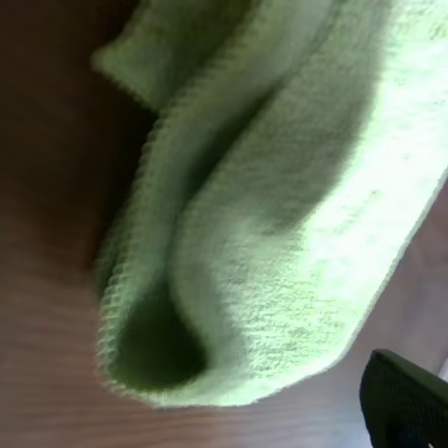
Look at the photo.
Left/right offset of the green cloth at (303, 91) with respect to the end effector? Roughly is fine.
Something like 3 centimeters to the right.
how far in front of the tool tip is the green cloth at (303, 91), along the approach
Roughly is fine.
2 centimeters forward.
